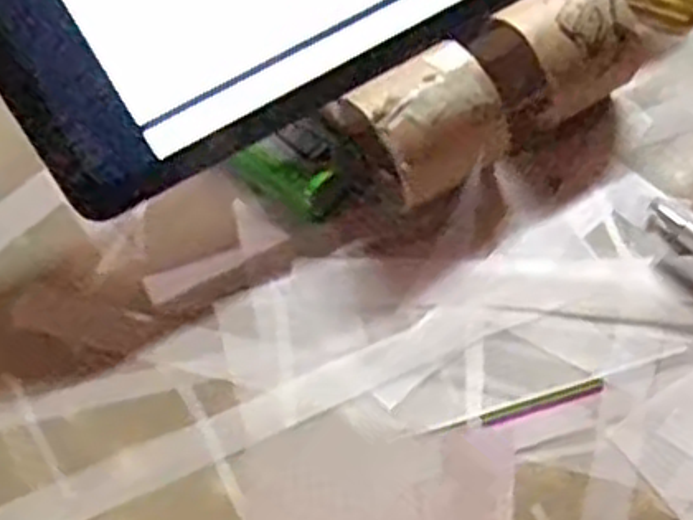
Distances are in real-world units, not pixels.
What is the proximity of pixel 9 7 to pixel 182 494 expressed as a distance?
15.1 centimetres

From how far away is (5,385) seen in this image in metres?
0.337

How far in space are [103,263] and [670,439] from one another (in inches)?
7.88

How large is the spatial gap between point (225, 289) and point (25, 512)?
9.5 cm

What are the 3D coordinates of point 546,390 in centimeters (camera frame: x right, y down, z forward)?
(6.5, 4.2, 31.5)

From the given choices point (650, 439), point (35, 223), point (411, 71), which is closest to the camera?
point (650, 439)

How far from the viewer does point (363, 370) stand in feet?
1.071

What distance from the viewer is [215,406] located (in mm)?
324

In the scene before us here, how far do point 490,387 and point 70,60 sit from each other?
6.37 inches

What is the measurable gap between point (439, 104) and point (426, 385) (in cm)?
9.1

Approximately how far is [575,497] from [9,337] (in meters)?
0.193

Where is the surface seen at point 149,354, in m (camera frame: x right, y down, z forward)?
(-0.064, 0.032, 0.339)

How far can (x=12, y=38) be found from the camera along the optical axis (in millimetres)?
315

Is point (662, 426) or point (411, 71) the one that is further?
point (411, 71)

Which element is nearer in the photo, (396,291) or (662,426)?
(662,426)

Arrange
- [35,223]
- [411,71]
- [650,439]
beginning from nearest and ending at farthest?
[650,439] → [411,71] → [35,223]

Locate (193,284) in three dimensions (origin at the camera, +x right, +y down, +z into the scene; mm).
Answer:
(-51, 9, 353)

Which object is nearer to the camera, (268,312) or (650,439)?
(650,439)

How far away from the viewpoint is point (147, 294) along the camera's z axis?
0.351 meters

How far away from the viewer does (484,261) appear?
34.4cm

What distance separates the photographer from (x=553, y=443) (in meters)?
0.306

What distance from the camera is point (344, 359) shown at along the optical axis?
12.97 inches

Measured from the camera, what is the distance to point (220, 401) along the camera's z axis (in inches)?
12.79
